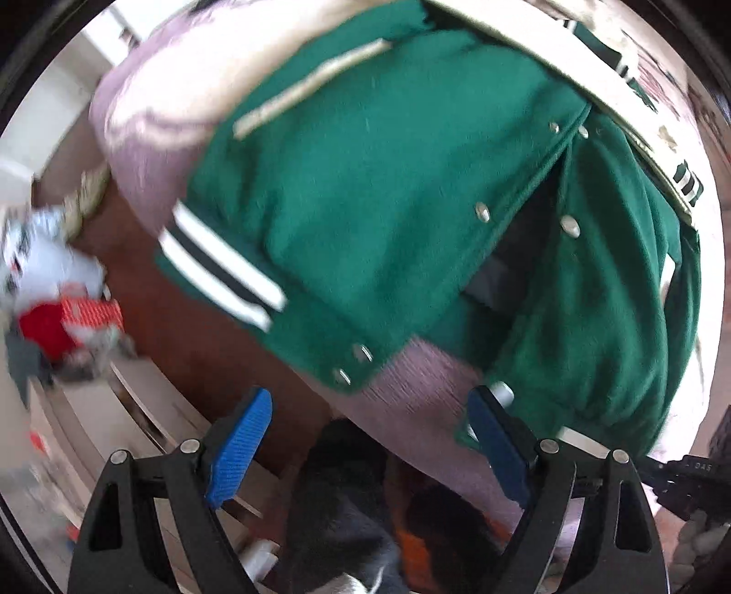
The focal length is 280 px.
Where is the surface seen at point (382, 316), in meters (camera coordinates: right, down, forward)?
(0.010, 0.007, 0.187)

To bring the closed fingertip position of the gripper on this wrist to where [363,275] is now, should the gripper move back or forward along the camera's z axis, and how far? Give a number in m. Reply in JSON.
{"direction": "forward", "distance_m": 0.050}

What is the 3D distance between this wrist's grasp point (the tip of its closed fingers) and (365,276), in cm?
7.4

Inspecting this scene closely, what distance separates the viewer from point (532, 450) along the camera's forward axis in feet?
0.218

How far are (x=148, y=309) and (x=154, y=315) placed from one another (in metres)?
0.035

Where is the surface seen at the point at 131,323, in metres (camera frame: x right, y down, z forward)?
(-0.775, 0.057, 0.688)

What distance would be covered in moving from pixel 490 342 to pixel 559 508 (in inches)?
6.15

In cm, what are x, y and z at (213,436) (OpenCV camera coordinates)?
(-4.9, 4.2, 7.4)

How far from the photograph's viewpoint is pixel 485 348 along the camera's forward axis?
18.9cm

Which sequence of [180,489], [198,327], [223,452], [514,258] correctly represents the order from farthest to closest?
[198,327]
[514,258]
[223,452]
[180,489]

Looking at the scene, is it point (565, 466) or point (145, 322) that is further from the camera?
point (145, 322)

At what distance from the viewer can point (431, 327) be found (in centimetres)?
19.2

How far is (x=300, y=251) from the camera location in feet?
0.586

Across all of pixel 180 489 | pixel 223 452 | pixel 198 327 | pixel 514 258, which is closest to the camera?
pixel 180 489

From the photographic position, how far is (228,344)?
67.8cm

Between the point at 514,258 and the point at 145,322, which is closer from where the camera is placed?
the point at 514,258

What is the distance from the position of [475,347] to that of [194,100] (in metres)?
0.386

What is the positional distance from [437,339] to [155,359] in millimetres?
865

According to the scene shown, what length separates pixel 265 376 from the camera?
2.203ft

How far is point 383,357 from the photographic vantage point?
0.631 feet

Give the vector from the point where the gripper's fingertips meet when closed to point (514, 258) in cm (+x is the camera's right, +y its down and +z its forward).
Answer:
(10.6, -6.8, 5.0)

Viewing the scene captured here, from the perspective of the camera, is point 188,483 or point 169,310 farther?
point 169,310

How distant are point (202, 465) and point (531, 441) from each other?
10.0cm

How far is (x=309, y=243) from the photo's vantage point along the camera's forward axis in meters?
0.177

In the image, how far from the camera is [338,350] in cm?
20.1

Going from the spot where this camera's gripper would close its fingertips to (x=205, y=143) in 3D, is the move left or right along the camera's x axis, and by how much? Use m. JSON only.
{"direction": "left", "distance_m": 0.174}
